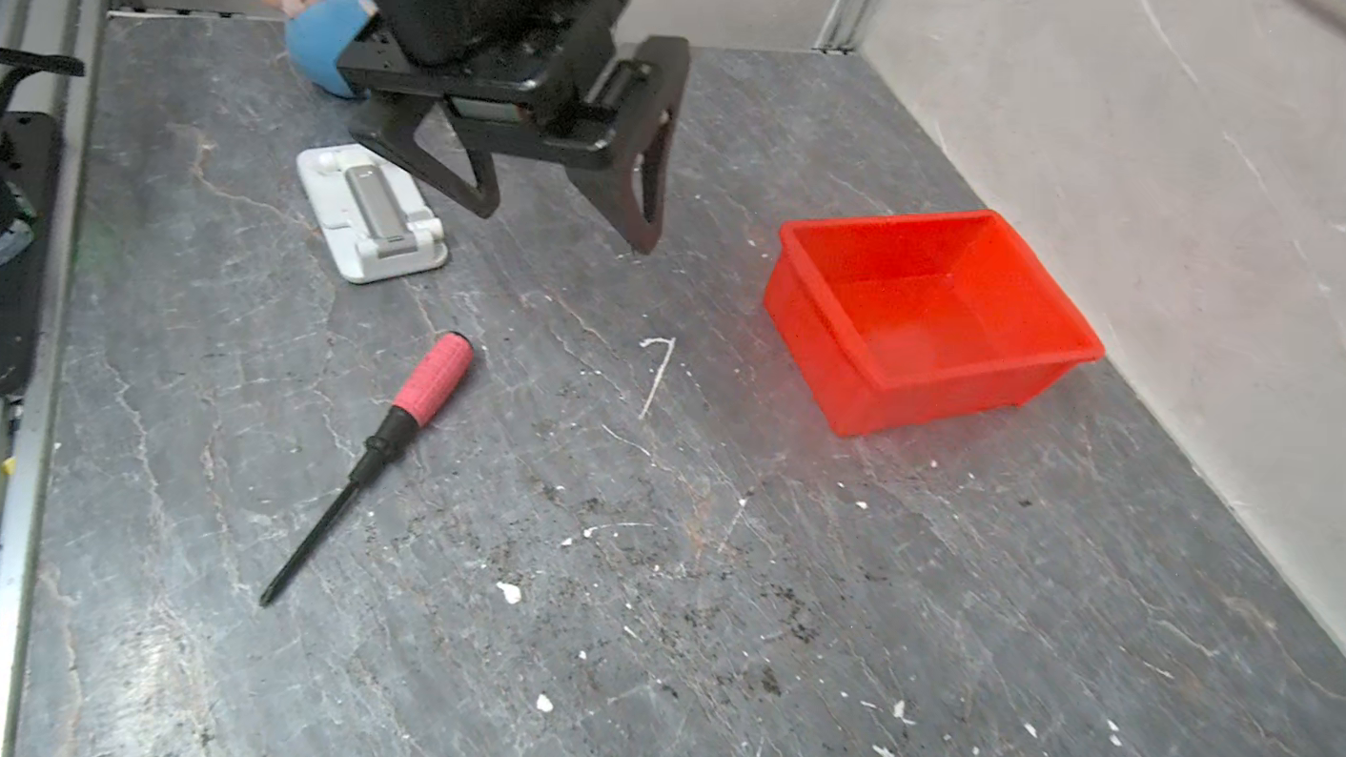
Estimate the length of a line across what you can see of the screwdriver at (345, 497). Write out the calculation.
Actual size ≈ 15.8 cm
Edge pixels: (265, 605), (465, 338)
Apparent size = √((465 - 265)² + (605 - 338)²) = 334 px
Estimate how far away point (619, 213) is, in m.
0.25
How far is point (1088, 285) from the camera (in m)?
0.56
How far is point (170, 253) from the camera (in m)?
0.38
